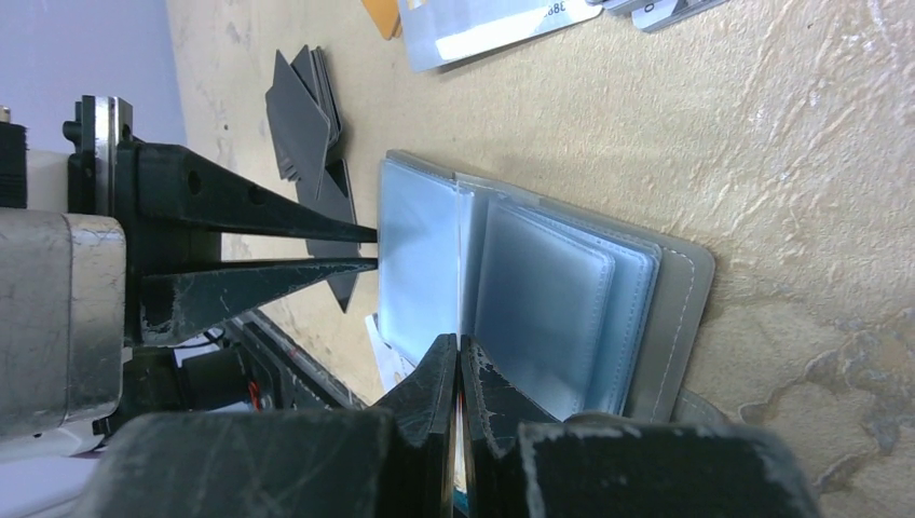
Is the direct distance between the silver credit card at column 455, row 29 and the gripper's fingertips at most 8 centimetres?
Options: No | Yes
No
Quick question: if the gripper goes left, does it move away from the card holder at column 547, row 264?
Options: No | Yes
Yes
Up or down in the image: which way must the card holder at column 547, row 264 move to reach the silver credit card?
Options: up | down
up
